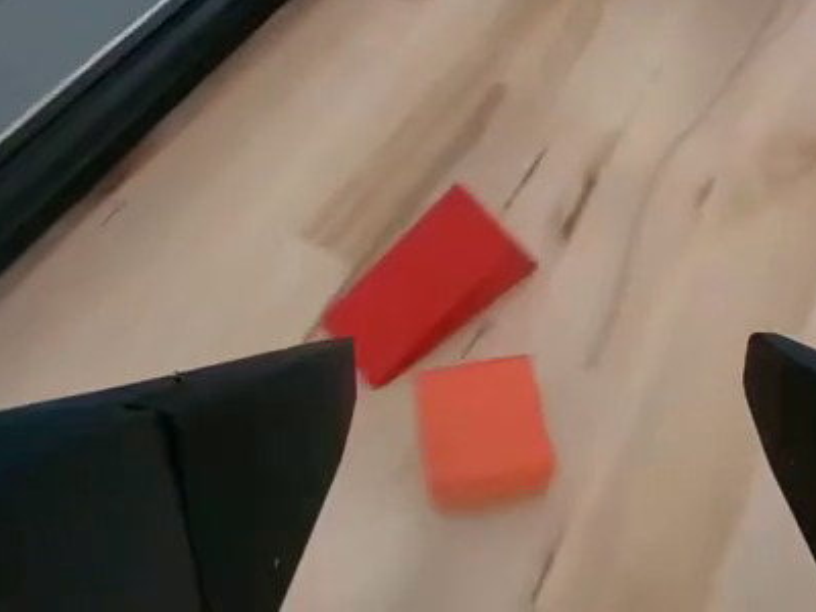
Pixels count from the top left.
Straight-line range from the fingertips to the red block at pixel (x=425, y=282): 3.6 in.
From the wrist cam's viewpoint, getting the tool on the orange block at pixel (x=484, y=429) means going down.
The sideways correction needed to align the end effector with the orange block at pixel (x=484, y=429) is 0.5 in left.
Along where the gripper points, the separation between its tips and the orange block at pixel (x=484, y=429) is 1.4 in.
